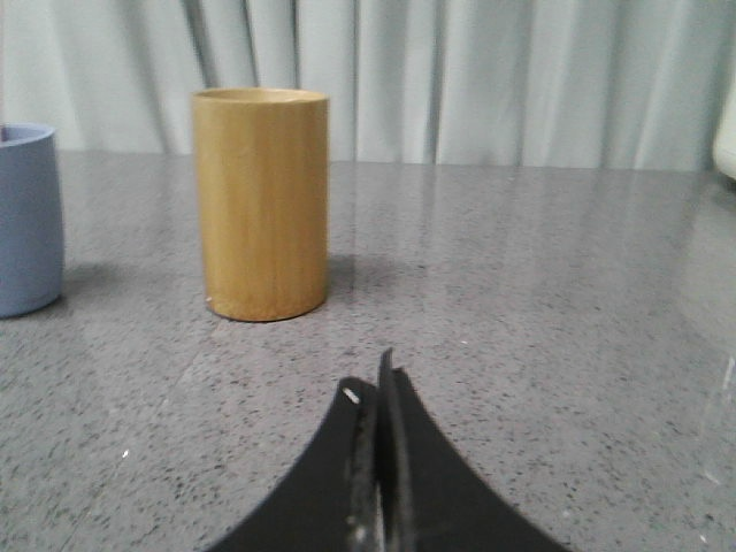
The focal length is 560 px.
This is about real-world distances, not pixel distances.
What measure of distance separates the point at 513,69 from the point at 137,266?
1.685 feet

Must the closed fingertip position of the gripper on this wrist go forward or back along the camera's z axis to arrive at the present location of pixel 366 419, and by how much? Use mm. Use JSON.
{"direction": "back", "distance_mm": 23}

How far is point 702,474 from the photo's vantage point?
0.231m

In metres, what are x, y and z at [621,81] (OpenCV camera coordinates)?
(0.316, -0.223, 0.701)

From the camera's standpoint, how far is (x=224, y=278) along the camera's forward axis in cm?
33.9

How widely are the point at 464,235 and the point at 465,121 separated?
29.0 cm

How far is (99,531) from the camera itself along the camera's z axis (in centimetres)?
20.3

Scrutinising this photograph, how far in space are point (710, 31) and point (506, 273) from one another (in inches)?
18.27

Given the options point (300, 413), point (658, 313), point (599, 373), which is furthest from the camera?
point (658, 313)

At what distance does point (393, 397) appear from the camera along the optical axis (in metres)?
0.100

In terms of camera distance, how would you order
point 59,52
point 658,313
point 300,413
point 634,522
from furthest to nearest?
1. point 59,52
2. point 658,313
3. point 300,413
4. point 634,522

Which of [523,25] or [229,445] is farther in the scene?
[523,25]

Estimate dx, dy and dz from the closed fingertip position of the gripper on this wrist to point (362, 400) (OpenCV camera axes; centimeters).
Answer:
(-0.3, -0.8, -1.7)

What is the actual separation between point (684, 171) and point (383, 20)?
42.4 cm

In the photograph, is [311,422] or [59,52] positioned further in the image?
[59,52]

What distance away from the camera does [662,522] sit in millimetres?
208

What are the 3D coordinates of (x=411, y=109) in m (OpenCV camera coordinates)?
(0.061, -0.201, 0.745)

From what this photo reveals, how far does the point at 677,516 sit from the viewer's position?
8.29 inches

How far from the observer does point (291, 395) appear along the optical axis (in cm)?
27.8

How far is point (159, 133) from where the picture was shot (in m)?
0.782

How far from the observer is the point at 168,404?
271mm

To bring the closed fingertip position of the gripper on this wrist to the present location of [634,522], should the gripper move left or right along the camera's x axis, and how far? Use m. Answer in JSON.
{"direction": "right", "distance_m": 0.095}

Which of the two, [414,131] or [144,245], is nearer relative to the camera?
[144,245]

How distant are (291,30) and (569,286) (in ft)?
1.664

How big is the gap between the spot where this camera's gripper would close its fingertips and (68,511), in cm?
16.0

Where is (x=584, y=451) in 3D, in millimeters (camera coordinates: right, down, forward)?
(94, 80, 243)

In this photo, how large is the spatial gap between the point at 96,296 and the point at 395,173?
0.419 m
